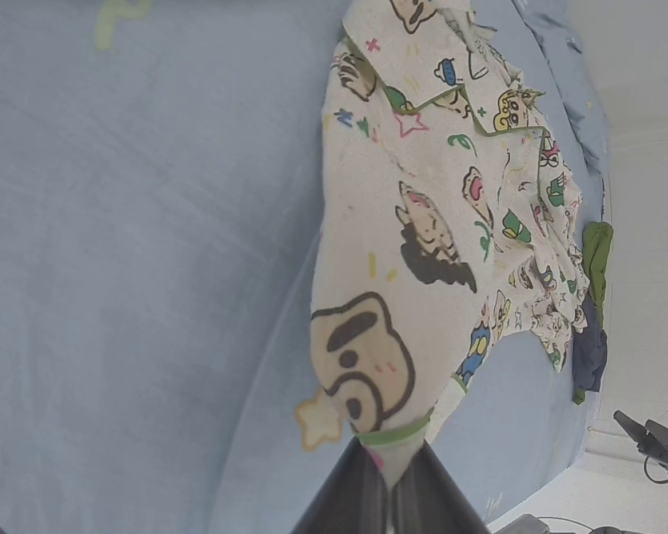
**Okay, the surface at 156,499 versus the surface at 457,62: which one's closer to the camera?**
the surface at 156,499

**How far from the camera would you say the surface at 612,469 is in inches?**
21.5 in

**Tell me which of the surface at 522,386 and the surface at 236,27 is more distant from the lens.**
the surface at 522,386

